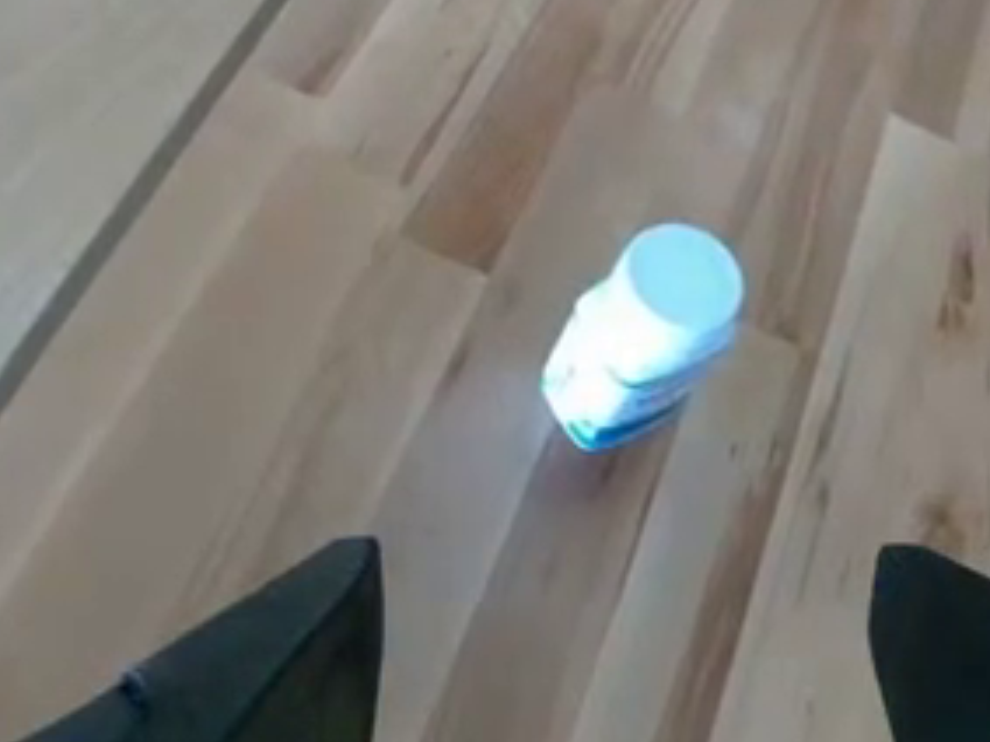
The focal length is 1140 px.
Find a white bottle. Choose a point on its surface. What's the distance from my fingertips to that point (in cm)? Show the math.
Where the fingertips would meet: at (652, 601), depth ≈ 11.0 cm
White bottle: at (645, 341), depth ≈ 34.7 cm
Forward = object depth - fingertip depth = 34.7 - 11.0 = 23.7 cm
Right of the fingertips ≈ 2.0 cm
Down from the fingertips ≈ -3.8 cm
Straight-line distance = √(forward² + right² + down²) = √(23.7² + 2.0² + (-3.8)²) = 24.1 cm
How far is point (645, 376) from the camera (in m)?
0.360
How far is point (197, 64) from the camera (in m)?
0.263
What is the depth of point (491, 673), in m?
0.367
